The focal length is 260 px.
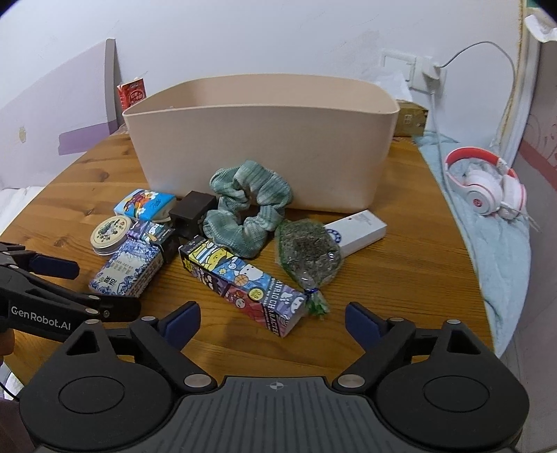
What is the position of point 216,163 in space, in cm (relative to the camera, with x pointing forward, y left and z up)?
(23.0, 5.7, 7.6)

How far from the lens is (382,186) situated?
0.309 meters

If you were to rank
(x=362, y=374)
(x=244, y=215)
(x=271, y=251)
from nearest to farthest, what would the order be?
(x=362, y=374) → (x=271, y=251) → (x=244, y=215)

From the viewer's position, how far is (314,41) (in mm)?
471

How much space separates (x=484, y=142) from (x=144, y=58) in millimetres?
1012

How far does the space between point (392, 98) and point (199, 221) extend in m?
0.233

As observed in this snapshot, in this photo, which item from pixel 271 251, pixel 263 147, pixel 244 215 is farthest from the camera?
pixel 244 215

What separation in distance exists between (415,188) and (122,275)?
1.155 feet

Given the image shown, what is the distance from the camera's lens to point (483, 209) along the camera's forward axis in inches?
14.48

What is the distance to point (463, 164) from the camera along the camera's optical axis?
17.91 inches

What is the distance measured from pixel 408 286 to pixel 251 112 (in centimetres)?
19.4

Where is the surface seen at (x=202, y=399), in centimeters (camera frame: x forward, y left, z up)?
(4.9, 1.7, -3.5)

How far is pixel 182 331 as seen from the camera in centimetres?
10.9

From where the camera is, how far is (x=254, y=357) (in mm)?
165

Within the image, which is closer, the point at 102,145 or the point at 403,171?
the point at 403,171

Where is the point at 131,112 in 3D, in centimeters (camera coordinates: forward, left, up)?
(23.8, 16.9, 15.3)

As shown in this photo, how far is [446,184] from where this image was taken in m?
0.417

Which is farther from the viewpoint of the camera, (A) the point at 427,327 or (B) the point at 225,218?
(B) the point at 225,218

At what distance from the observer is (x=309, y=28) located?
1.473ft

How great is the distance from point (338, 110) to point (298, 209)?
0.114 metres

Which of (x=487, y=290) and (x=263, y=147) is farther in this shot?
(x=487, y=290)

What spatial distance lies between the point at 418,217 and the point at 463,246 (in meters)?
0.064

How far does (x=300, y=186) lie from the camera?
239 mm
